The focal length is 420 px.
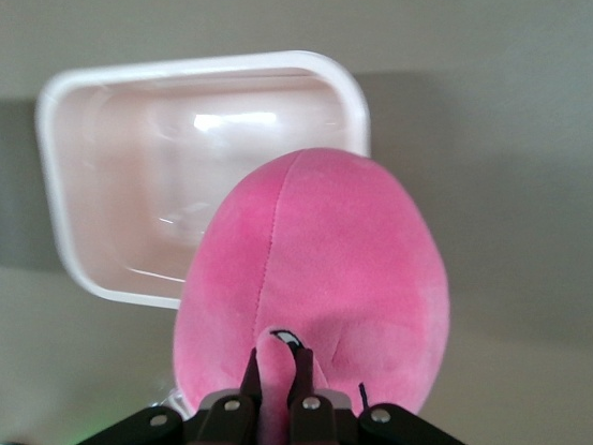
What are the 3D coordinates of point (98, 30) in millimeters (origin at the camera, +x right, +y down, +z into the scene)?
(-255, -247, 536)

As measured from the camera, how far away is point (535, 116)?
1.333 ft

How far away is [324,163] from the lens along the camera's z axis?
21.2 cm

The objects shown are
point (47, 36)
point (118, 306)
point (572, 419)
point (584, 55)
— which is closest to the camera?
point (584, 55)

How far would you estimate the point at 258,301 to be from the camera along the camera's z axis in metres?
0.175

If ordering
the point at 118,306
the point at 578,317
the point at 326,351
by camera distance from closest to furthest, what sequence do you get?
1. the point at 326,351
2. the point at 578,317
3. the point at 118,306

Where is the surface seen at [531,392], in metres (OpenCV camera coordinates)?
(0.277, 0.201, 0.478)

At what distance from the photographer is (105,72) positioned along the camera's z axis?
0.380 meters

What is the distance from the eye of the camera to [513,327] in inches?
18.34

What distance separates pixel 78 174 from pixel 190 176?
0.134m

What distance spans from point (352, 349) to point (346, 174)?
0.277 ft

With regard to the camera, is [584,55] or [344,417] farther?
[584,55]

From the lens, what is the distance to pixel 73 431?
760mm

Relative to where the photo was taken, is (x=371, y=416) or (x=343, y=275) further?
(x=343, y=275)

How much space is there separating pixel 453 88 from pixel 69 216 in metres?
0.426

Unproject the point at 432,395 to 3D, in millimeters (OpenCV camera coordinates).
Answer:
(172, 218, 517)

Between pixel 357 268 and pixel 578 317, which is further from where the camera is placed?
pixel 578 317

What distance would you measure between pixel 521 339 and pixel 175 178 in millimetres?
468

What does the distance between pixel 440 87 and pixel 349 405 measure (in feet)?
1.263

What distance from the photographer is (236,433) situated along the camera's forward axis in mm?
104

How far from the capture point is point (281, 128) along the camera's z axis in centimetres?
48.8

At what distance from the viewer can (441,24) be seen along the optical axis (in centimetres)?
41.3

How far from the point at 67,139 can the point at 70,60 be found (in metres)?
0.192
